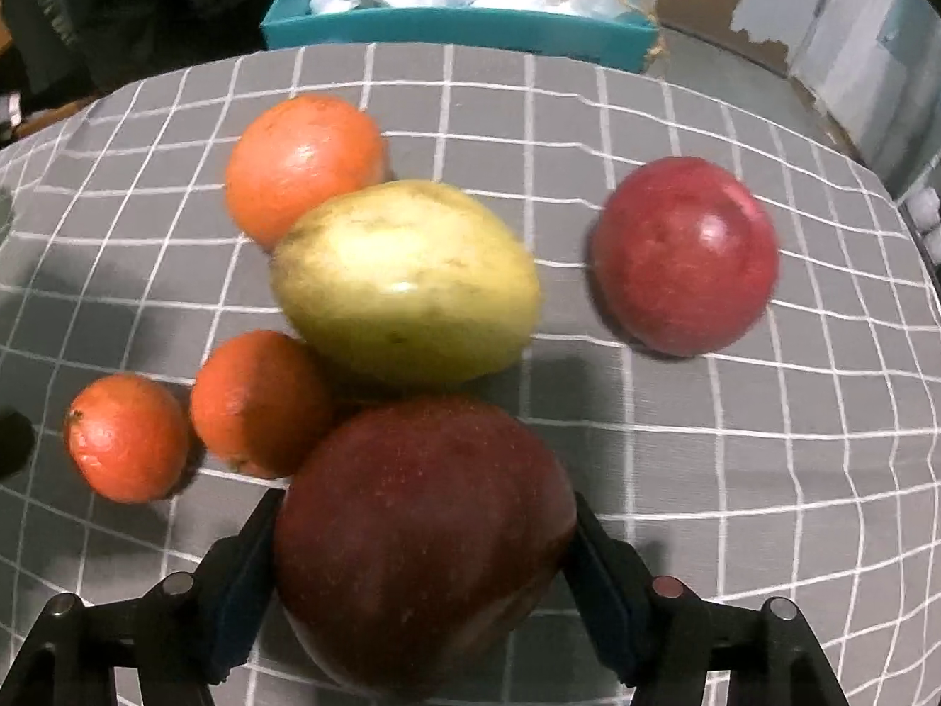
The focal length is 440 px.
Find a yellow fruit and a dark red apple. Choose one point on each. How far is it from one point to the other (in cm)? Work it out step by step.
Yellow fruit: at (404, 281), depth ≈ 10.2 cm
Dark red apple: at (683, 243), depth ≈ 10.6 cm
Gap across the image ≈ 8.2 cm
Depth gap = 10.6 - 10.2 = 0.4 cm
Total distance = √(gap across the image² + depth gap²) = √(8.2² + 0.4²) = 8.2 cm
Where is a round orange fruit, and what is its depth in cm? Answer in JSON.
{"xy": [309, 150], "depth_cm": 12.3}
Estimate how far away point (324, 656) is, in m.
0.07
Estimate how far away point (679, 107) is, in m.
0.17
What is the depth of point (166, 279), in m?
0.17
